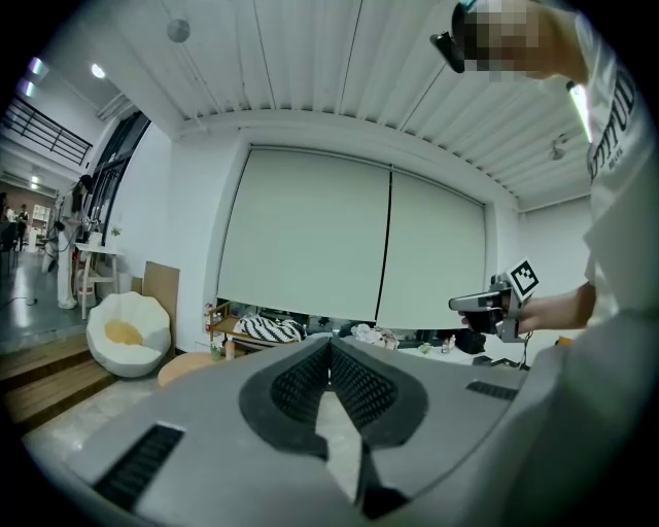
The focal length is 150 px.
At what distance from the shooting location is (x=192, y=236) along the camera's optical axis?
4.254ft

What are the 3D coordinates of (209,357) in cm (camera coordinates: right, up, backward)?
(-93.6, -73.6, -90.9)

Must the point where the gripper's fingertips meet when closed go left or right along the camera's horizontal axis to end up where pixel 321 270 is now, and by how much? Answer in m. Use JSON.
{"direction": "left", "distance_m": 0.103}

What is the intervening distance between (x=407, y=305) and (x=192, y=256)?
243.0 centimetres

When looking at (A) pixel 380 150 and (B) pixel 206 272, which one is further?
(A) pixel 380 150

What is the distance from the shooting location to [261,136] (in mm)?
1474

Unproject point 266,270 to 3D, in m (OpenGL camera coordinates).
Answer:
(-0.682, -0.079, -1.568)

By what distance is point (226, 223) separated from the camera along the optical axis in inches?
59.79

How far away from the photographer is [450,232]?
5.861ft

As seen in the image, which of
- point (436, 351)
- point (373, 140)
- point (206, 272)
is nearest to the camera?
point (206, 272)

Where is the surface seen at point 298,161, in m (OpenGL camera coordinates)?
(-0.388, 1.208, -1.631)

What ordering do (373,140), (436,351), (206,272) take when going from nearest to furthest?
(206,272) < (373,140) < (436,351)

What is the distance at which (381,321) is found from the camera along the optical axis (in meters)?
1.656

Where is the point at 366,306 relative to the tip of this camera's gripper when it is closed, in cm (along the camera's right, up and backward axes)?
(37.8, -42.5, -153.7)

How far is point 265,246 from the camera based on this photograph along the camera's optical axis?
61.95 inches

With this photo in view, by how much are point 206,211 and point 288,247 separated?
3.166ft

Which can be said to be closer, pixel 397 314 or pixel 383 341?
pixel 383 341

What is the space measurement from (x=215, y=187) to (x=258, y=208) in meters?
0.526

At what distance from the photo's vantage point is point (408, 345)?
183.1 centimetres

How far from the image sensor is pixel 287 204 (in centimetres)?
160.7

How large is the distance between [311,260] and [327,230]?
374mm

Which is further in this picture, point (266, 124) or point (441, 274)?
point (441, 274)

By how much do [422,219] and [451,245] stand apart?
0.565 m

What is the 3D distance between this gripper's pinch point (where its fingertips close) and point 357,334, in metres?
1.649

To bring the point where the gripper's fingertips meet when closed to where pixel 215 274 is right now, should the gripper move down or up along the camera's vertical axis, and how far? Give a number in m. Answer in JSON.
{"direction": "down", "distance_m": 0.073}

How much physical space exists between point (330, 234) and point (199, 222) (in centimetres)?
140.1

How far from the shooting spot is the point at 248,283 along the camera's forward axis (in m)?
1.547
